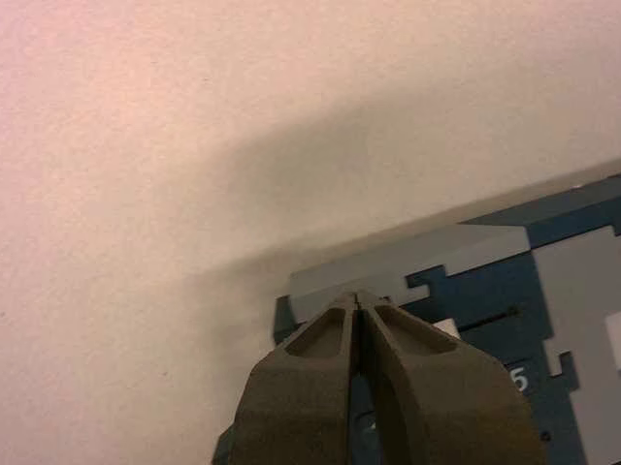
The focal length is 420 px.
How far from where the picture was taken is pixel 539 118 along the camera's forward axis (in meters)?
0.251

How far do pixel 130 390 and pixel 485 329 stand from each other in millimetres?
196

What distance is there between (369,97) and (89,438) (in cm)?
25.4

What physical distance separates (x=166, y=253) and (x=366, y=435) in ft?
0.484

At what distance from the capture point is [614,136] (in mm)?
254

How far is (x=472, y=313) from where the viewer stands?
16.3 centimetres

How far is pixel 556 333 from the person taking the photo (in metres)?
0.166

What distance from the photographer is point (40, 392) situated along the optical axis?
9.44 inches

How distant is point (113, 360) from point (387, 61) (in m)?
0.234

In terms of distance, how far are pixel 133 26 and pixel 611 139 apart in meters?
0.293

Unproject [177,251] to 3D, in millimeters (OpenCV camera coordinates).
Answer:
(-75, 11, 242)

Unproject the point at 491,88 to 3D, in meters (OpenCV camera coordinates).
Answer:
(0.109, -0.087, 0.249)

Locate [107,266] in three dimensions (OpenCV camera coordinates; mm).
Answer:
(-114, 19, 240)

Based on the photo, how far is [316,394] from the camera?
0.073 m

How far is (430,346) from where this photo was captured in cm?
9.1

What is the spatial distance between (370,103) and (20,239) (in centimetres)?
21.1

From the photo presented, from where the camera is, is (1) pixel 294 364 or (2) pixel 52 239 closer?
(1) pixel 294 364

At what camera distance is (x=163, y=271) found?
0.242 meters

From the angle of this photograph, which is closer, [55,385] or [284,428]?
[284,428]

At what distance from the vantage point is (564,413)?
0.548 feet

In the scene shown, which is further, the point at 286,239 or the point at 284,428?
the point at 286,239
